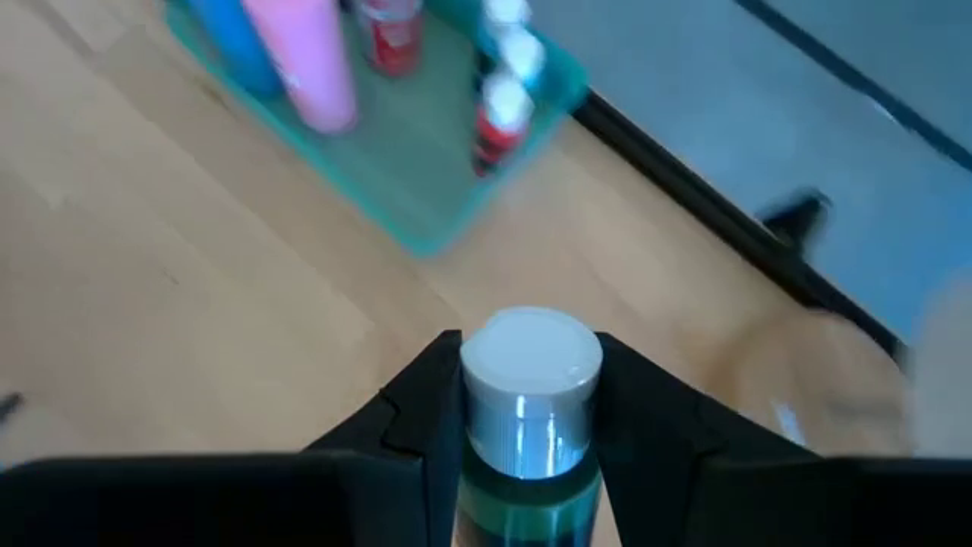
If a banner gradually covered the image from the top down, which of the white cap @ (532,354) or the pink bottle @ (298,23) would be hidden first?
The pink bottle
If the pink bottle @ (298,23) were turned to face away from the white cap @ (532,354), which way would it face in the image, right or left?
Left
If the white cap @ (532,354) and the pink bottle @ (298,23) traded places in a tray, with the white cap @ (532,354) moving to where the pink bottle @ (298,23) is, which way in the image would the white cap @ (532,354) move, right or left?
Left
